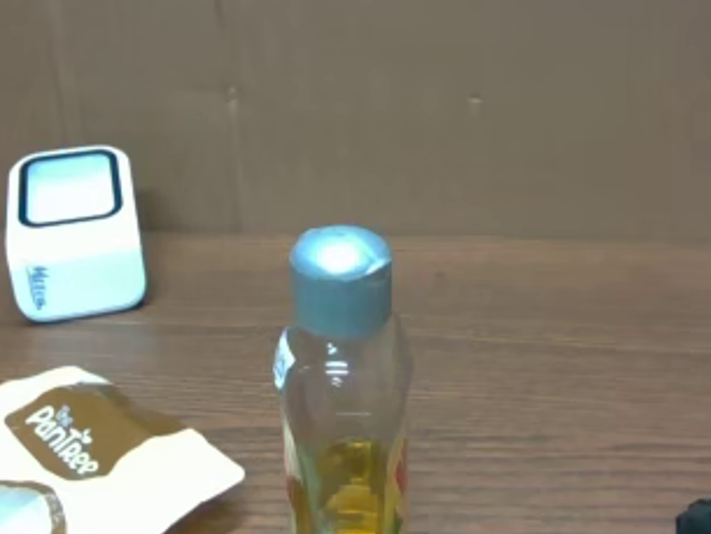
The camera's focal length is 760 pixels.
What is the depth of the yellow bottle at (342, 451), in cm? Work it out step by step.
Physical size ≈ 3.8 cm
Endpoints: (285, 451), (404, 451)
Apparent size = 404 − 285 = 119 px
Depth = focal length × physical size / apparent size = 760 × 3.8 / 119 = 24.3 cm
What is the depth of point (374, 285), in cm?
22.2
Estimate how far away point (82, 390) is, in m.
0.390
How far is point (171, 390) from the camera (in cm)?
44.6
